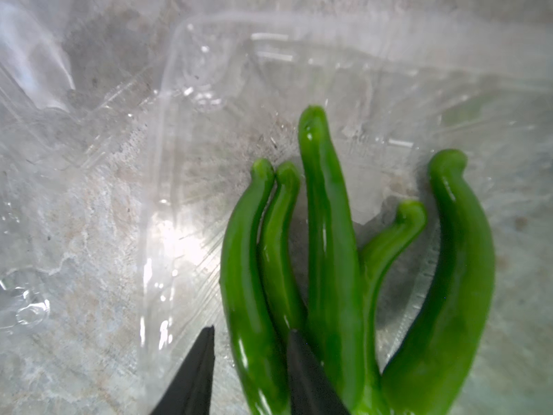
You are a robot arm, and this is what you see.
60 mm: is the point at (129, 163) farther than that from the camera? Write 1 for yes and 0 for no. 1
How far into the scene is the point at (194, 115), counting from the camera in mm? around 112 mm
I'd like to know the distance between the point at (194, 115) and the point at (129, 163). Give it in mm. around 45 mm
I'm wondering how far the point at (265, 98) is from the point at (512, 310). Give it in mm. around 148 mm
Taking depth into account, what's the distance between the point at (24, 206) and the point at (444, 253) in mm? around 228 mm
